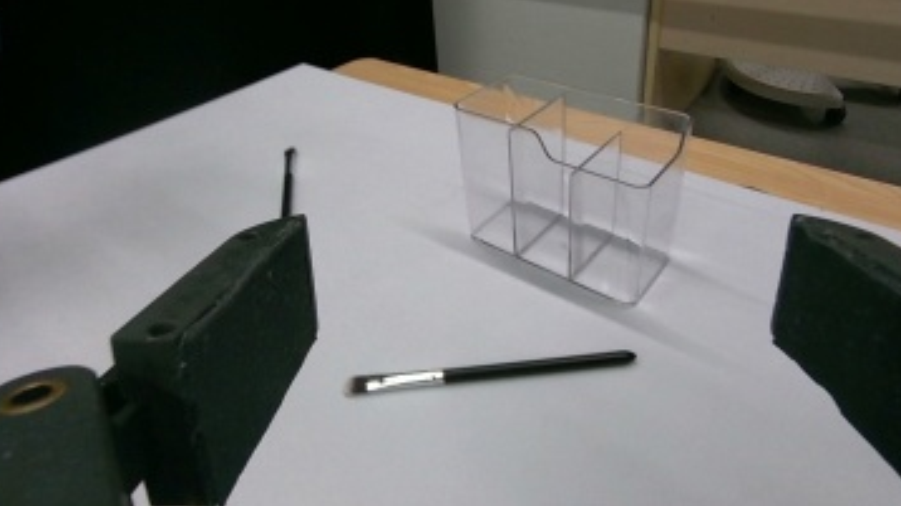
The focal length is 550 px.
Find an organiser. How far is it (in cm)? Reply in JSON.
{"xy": [582, 237], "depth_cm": 31.8}
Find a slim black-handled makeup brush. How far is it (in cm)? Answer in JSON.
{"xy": [371, 383], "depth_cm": 28.8}
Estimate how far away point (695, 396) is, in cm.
27.1
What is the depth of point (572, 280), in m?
0.342
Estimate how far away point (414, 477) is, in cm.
24.6
